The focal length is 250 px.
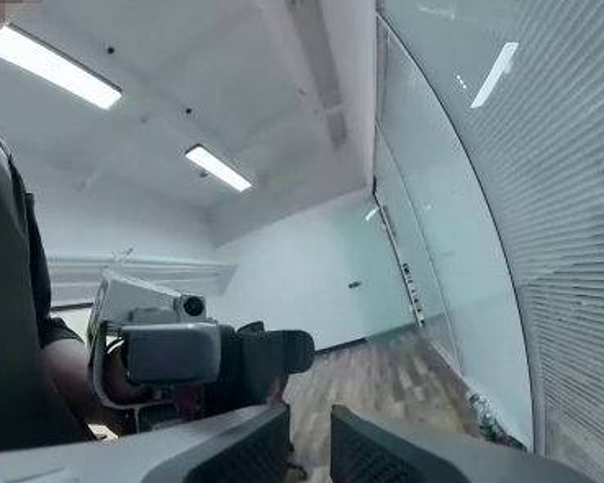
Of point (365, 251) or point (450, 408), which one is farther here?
point (365, 251)

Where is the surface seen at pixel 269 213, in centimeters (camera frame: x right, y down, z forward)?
(-70.9, -61.0, 543.6)

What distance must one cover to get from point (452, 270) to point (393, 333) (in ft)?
11.512

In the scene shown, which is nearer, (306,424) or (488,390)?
(488,390)

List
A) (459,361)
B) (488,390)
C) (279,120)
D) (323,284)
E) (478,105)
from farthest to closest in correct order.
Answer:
(323,284)
(279,120)
(459,361)
(488,390)
(478,105)

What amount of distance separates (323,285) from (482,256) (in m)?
4.082

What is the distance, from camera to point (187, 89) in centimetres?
276.4

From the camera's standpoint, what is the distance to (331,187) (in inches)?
202.51

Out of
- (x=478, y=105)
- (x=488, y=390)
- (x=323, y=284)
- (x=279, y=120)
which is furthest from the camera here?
(x=323, y=284)

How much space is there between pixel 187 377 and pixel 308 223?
5.180 metres

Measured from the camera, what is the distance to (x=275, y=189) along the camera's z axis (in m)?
5.436

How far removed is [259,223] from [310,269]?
1508 mm

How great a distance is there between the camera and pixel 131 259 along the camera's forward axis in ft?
10.709

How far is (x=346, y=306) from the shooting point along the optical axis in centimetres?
491.1

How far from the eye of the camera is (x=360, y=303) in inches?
190.48

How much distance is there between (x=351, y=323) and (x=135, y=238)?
4292mm

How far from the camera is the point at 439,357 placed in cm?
259.6

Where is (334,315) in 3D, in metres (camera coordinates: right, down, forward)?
(0.678, 1.521, 4.951)

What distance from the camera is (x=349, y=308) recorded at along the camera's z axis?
192.39 inches

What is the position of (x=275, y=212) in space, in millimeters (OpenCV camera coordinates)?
(-563, -640, 5401)

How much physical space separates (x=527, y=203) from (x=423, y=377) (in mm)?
2339

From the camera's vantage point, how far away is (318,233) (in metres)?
5.175

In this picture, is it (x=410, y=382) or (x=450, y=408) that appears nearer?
(x=450, y=408)
